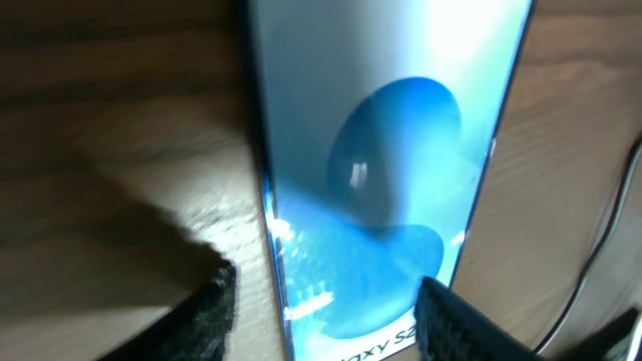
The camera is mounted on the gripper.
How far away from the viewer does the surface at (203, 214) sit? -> The depth of the surface at (203, 214) is 8cm.
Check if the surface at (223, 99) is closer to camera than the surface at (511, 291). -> Yes
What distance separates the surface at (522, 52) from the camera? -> Along the camera's viewing axis, the surface at (522, 52) is 10cm out.
